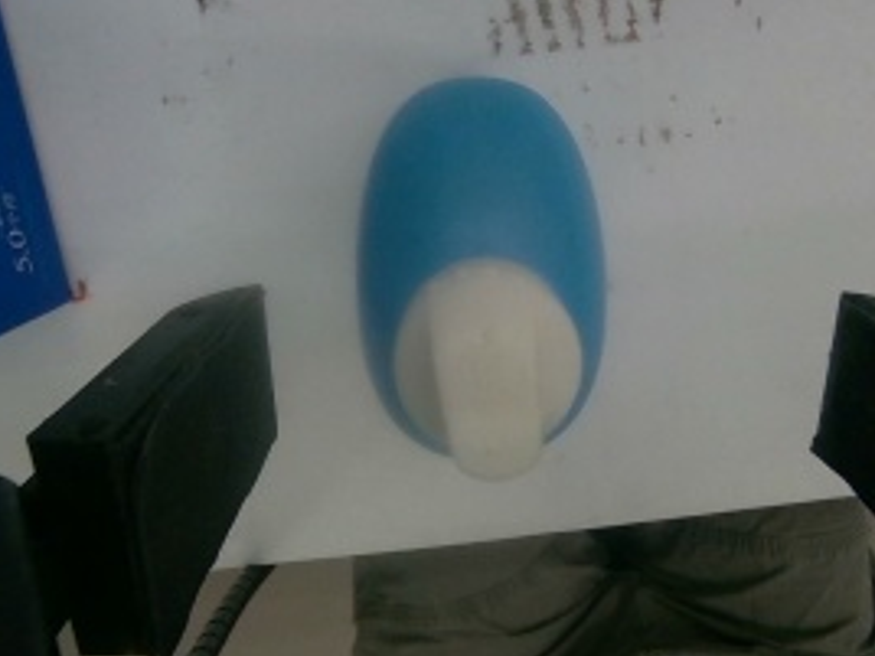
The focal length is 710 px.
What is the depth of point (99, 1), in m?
0.28
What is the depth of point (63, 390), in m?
0.32
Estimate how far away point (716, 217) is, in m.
0.31
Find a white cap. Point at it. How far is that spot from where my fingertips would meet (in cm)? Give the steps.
Where the fingertips would meet: pixel (534, 325), depth: about 11.4 cm
White cap: pixel (491, 383), depth: about 11.5 cm
Forward = object depth - fingertip depth = 11.5 - 11.4 = 0.1 cm
Right of the fingertips: about -0.7 cm
Down from the fingertips: about 1.0 cm
Straight-line distance = sqrt(forward^2 + right^2 + down^2) = sqrt(0.1^2 + (-0.7)^2 + 1.0^2) = 1.2 cm
